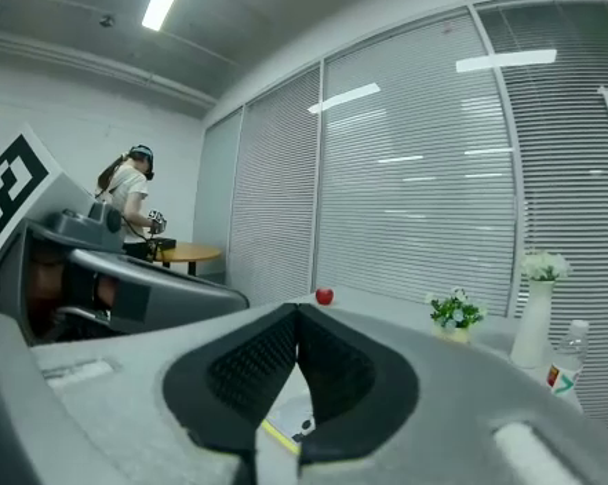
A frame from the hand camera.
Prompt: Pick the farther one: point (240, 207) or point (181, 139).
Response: Point (181, 139).

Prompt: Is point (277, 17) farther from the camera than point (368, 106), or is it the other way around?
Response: Point (277, 17).

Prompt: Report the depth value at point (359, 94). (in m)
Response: 1.12 meters.

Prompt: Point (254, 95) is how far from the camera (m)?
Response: 1.81 meters.

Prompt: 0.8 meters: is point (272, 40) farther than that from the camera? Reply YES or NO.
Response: YES.

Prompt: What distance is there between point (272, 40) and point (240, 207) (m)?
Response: 1.99 meters.

